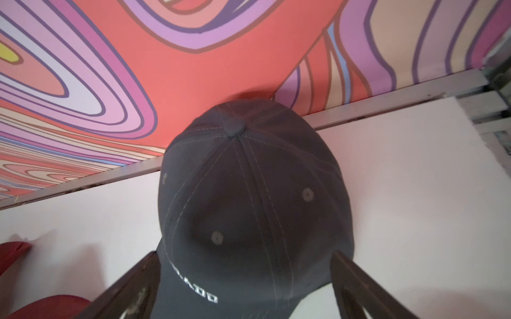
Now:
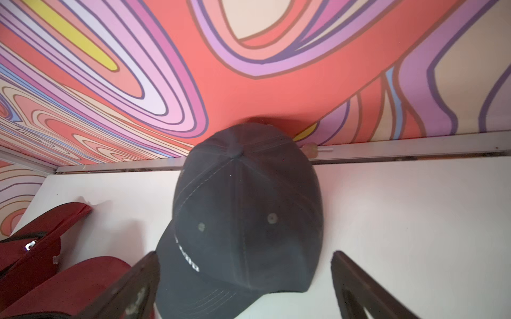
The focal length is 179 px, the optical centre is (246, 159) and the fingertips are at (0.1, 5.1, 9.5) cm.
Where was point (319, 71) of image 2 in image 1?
[263, 35]
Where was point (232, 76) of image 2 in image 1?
[170, 52]
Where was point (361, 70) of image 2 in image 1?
[304, 30]
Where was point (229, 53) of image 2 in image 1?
[159, 21]
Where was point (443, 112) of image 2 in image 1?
[383, 68]
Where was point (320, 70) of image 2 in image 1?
[264, 33]
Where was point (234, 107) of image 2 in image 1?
[183, 91]
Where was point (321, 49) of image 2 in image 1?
[260, 7]
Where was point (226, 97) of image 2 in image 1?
[170, 80]
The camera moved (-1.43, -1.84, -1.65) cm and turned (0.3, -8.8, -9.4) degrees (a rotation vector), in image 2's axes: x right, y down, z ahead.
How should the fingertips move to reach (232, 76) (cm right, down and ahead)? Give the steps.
Same point in image 1: (170, 52)
Lens distortion: small
Without the rotation = (170, 52) rotated by (-0.3, 8.8, 9.4) degrees = (218, 50)
Disparity in y = 50 - 76 = -26 px
Pixels from centre = 50 - 159 = -109 px
Depth = (focal length * move down - pixels from centre * move ahead) / disparity = (179 * (-1.84) - (-109) * (-1.65)) / (-26) = (-329.36 - 179.85) / (-26) = -509.21 / (-26) = 19.6 cm
Right of the camera ≈ -1.6 cm
Down from the camera ≈ -8.4 cm
Offset = (right, down, depth) - fingertips = (-1.6, -8.4, 19.6) - (0.1, 5.1, 9.5) = (-1.7, -13.5, 10.1) cm
Is that point where the fingertips would close? no
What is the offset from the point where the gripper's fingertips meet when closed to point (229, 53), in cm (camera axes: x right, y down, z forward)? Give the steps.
Same point in image 1: (159, 21)
Lens distortion: small
Without the rotation = (159, 21) rotated by (-0.3, 8.8, 9.4) degrees = (213, 20)
Disparity in y = 20 - 53 = -33 px
Pixels from centre = 20 - 159 = -139 px
Depth = (focal length * move down - pixels from centre * move ahead) / disparity = (179 * (-1.84) - (-139) * (-1.65)) / (-33) = (-329.36 - 229.35) / (-33) = -558.71 / (-33) = 16.9 cm
Right of the camera ≈ -1.6 cm
Down from the camera ≈ -9.4 cm
Offset = (right, down, depth) - fingertips = (-1.6, -9.4, 16.9) - (0.1, 5.1, 9.5) = (-1.7, -14.5, 7.4) cm
Is that point where the fingertips would close? no
